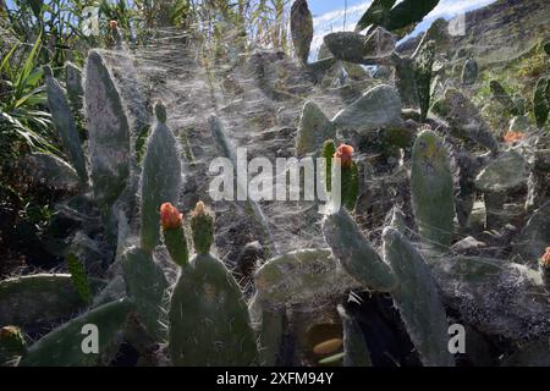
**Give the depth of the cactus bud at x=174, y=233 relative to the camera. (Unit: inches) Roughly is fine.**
55 inches, roughly.

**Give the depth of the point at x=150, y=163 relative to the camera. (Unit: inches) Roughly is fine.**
65 inches, roughly.

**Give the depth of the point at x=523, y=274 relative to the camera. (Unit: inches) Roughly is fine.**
62 inches, roughly.

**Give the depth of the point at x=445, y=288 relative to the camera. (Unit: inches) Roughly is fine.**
63 inches, roughly.

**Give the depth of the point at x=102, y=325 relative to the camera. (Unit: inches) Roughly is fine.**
59 inches, roughly.

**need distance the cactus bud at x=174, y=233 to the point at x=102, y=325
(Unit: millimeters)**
About 221 millimeters.

